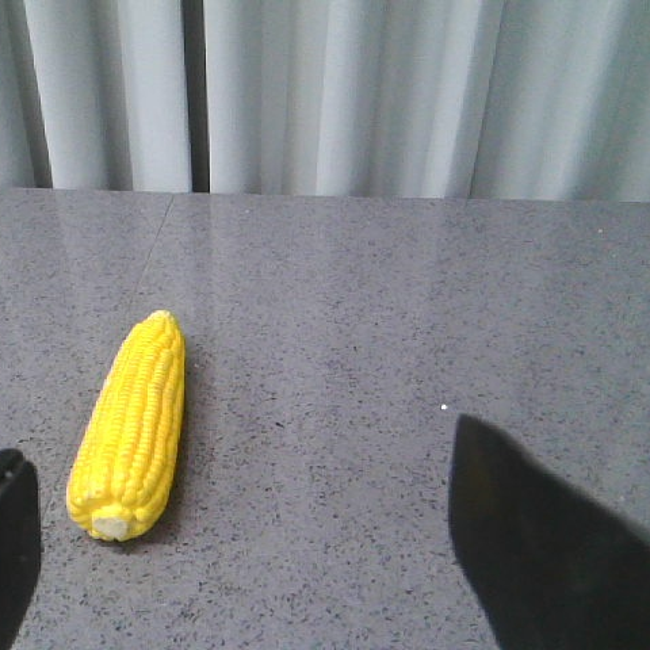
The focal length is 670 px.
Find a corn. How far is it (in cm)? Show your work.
Position in the image: (133, 424)
Endpoints: (93, 412), (180, 441)
Apparent size = √((180 - 93)² + (441 - 412)²) = 92 px
Actual size ≈ 5.0 cm
Distance from the camera = focal length × actual size / apparent size = 670 × 5.0 / 92 = 36.4 cm
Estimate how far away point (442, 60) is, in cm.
63.9
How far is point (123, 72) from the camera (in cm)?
68.2
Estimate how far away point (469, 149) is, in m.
0.682
